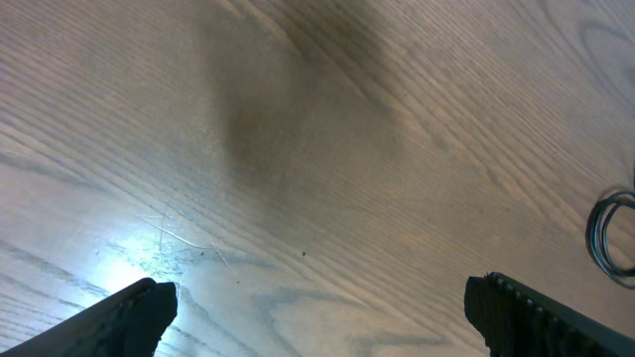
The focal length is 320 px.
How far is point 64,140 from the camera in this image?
0.781 feet

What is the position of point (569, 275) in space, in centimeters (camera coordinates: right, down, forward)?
(31.4, 12.1, 40.2)

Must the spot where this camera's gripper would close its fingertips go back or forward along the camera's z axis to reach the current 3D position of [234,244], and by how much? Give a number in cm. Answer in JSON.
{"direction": "forward", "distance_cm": 18.1}

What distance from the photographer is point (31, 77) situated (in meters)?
0.232

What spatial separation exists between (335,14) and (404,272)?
0.262 m

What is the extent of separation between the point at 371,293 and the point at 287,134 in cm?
17.4

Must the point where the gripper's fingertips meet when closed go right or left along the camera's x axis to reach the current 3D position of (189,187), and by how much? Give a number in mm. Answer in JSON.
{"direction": "left", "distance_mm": 107}

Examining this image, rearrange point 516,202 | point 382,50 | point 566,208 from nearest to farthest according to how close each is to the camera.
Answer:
1. point 382,50
2. point 516,202
3. point 566,208

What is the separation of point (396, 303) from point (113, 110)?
30.8cm

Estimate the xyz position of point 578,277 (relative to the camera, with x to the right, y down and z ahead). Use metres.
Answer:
(0.331, 0.125, 0.407)

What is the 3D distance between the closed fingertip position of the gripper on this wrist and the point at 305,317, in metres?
0.222

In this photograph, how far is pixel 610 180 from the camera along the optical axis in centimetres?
42.4

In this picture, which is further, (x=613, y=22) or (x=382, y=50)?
(x=613, y=22)

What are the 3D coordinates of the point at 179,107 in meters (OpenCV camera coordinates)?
(-0.115, -0.059, 0.262)

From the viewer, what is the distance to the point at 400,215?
32.6 cm

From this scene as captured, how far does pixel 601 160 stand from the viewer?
0.419 meters

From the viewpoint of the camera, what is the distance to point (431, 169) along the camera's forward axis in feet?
1.106

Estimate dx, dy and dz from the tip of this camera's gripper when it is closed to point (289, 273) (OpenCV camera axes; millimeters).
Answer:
(-27, 51, 196)

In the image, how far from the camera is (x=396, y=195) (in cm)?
32.5

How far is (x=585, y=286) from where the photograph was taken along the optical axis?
411 millimetres

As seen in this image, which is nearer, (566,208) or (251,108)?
(251,108)

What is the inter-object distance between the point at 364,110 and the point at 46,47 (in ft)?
0.849

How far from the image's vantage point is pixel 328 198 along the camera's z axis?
302mm

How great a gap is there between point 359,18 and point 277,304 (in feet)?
0.919

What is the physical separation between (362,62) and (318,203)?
0.143m

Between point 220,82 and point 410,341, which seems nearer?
point 220,82

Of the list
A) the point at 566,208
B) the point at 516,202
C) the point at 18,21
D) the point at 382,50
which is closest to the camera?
the point at 18,21
